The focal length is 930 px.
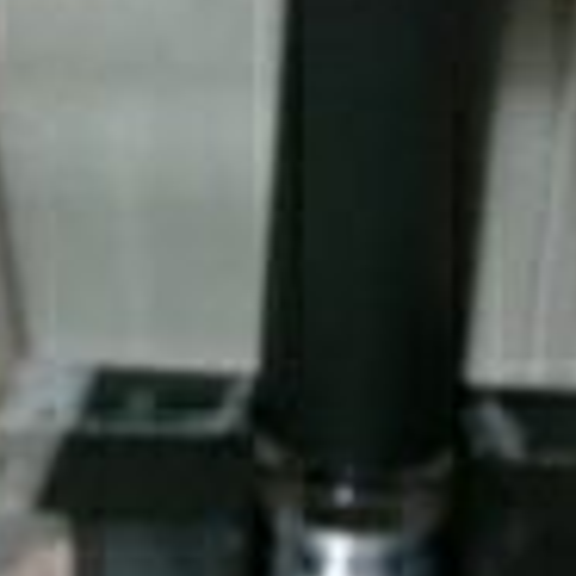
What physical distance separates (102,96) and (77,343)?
0.087ft

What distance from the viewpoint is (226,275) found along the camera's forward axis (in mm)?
92

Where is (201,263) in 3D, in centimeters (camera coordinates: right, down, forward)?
(-0.8, -0.2, 9.2)

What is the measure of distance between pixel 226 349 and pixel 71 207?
0.068 ft

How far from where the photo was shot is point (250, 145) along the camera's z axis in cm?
8.6

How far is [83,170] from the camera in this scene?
0.295ft

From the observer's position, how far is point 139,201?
0.090 meters

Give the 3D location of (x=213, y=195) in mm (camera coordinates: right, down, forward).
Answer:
(-7, -9, 89)

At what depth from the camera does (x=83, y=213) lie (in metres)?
0.092

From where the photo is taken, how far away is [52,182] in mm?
91

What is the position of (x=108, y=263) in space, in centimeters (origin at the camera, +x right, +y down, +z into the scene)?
(-1.8, -0.2, 9.4)

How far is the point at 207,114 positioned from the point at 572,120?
3.2 cm

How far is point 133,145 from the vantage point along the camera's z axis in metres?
0.088

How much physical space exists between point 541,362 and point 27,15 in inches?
2.13

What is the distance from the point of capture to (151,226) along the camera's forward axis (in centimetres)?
9.1

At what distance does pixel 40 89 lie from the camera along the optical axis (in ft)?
0.286
